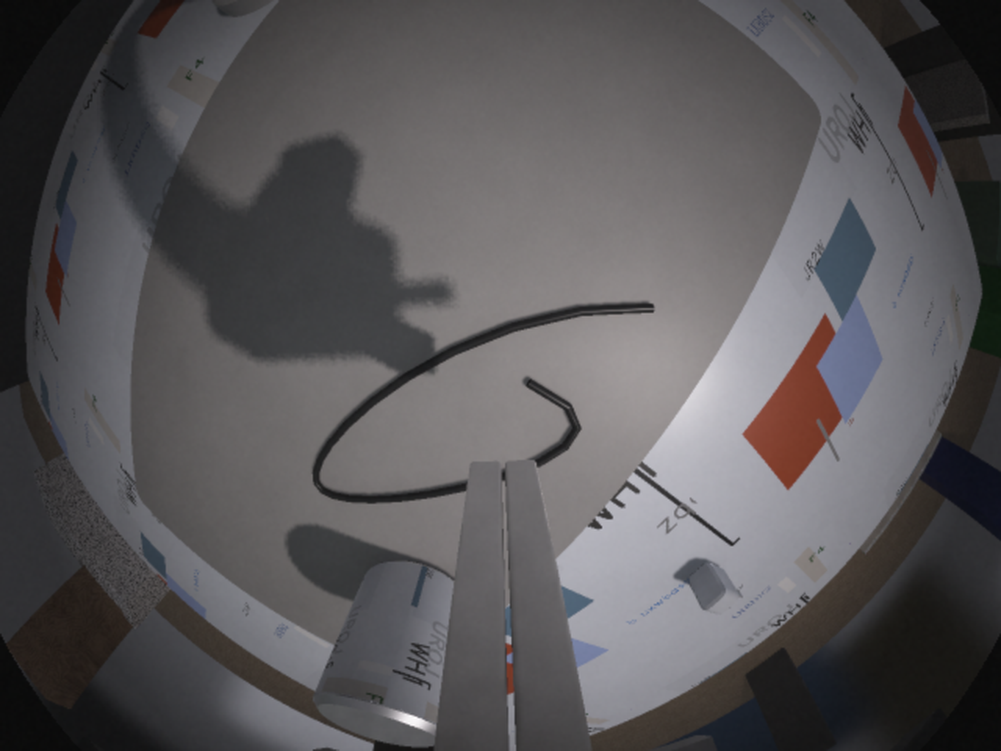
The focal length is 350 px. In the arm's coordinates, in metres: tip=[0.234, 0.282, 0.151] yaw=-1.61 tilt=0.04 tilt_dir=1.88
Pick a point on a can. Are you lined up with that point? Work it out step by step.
Can: at (390, 656)
Spot straight below the gripper: (506, 395)
Gap right in the picture ≈ -0.059 m
Gap up in the picture ≈ -0.113 m
Picture right, in the arm's axes = (cos(yaw), sin(yaw)) = (cos(-1.61), sin(-1.61)) = (-0.039, -0.999)
Picture up, in the arm's axes = (-sin(yaw), cos(yaw)) = (0.999, -0.039)
Move = gap right * picture right + gap up * picture up = -0.059 * (-0.039, -0.999) + (-0.113) * (0.999, -0.039) = (-0.111, 0.063) m
Goal = tip + move = (0.234, 0.282) + (-0.111, 0.063) = (0.123, 0.345) m
Length of the move = sqrt((-0.111)^2 + 0.063^2) = 0.128 m
Lined up (within 0.02 m)? 0.128 >= 0.02, so no
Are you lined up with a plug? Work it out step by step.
Plug: at (713, 589)
Spot straight below the gripper: (506, 395)
Gap right in the picture ≈ 0.143 m
Gap up in the picture ≈ -0.142 m
Picture right, in the arm's axes = (cos(yaw), sin(yaw)) = (cos(-1.61), sin(-1.61)) = (-0.039, -0.999)
Picture up, in the arm's axes = (-sin(yaw), cos(yaw)) = (0.999, -0.039)
Move = gap right * picture right + gap up * picture up = 0.143 * (-0.039, -0.999) + (-0.142) * (0.999, -0.039) = (-0.147, -0.137) m
Goal = tip + move = (0.234, 0.282) + (-0.147, -0.137) = (0.087, 0.145) m
Length of the move = sqrt((-0.147)^2 + (-0.137)^2) = 0.201 m
Lined up (within 0.02 m)? 0.201 >= 0.02, so no
